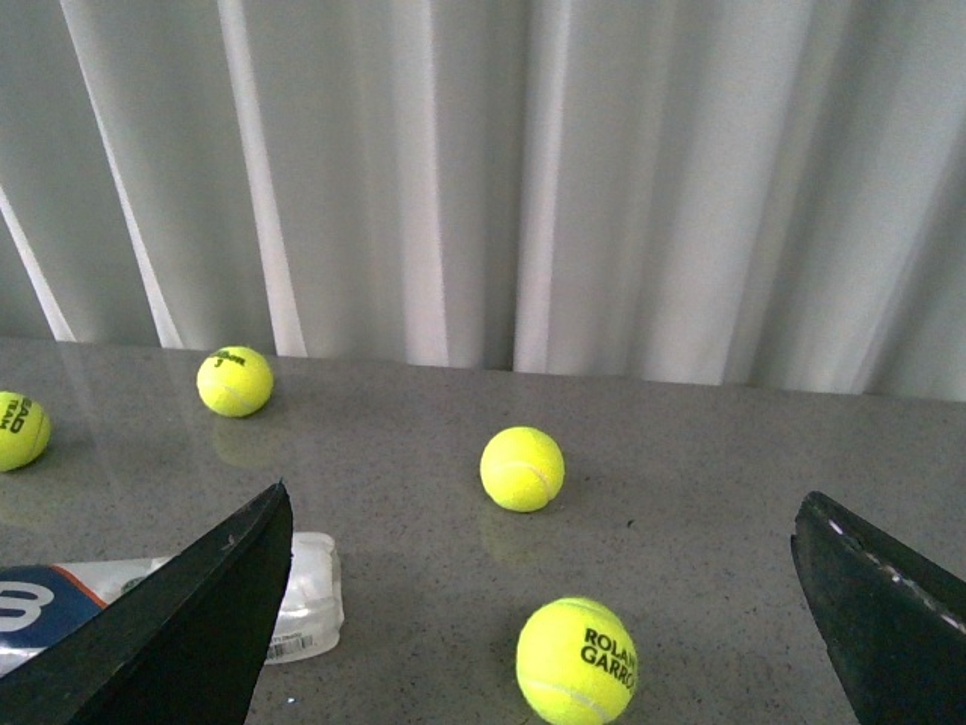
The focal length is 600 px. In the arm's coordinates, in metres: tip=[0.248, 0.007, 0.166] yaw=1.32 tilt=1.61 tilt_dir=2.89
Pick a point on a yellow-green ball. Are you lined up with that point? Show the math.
Yellow-green ball: pixel (521, 464)
Spot straight below the gripper: below the picture
Error right in the picture ≈ 0.017 m
Error up in the picture ≈ 0.289 m
Picture right, in the arm's axes = (cos(yaw), sin(yaw)) = (cos(1.32), sin(1.32)) = (0.248, 0.969)
Picture up, in the arm's axes = (-sin(yaw), cos(yaw)) = (-0.969, 0.248)
Move = error right × picture right + error up × picture up = 0.017 × (0.248, 0.969) + 0.289 × (-0.969, 0.248) = (-0.276, 0.088) m
New position = tip + move = (0.248, 0.007) + (-0.276, 0.088) = (-0.028, 0.095) m
Distance to move = √((-0.276)² + 0.088²) = 0.290 m
Lined up (within 0.02 m)? 0.290 ≥ 0.02, so no
